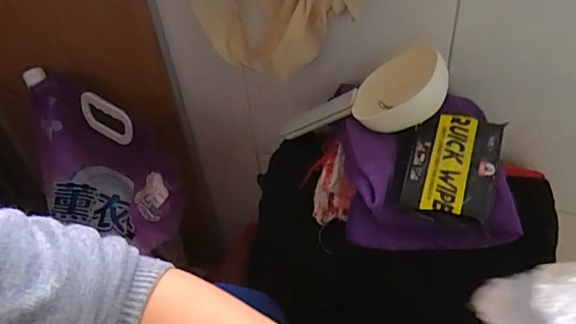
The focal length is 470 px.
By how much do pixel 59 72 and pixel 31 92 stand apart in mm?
63

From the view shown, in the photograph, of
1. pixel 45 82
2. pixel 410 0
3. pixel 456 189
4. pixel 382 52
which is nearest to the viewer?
pixel 456 189

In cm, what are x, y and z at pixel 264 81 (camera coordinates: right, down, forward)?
(-2.9, -9.6, 56.8)

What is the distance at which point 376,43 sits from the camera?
19.96 inches

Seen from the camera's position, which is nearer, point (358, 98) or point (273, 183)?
point (358, 98)

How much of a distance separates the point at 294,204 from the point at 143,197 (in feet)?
0.783

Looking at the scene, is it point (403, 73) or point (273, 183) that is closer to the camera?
point (403, 73)

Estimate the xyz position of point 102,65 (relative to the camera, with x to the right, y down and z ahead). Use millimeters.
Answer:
(-263, -137, 668)

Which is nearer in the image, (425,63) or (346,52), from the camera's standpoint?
(425,63)

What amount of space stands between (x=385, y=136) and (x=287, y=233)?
0.559ft

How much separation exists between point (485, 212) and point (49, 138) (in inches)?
24.78

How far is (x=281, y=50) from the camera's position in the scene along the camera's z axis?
0.525 m

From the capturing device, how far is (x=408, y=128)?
44.7 cm

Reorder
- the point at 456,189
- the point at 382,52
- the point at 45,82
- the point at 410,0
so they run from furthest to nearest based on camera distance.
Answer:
the point at 45,82 → the point at 382,52 → the point at 410,0 → the point at 456,189

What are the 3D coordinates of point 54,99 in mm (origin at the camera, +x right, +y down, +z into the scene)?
(-348, -93, 703)

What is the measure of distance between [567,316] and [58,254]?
1.114 ft

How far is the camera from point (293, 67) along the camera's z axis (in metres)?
0.538

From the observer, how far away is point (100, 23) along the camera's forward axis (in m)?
0.630

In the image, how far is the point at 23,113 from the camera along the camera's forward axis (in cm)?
73.8

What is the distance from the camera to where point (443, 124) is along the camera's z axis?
17.55 inches

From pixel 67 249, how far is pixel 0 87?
1.906ft

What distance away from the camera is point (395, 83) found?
44.8 cm

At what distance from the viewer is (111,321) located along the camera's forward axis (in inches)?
10.92
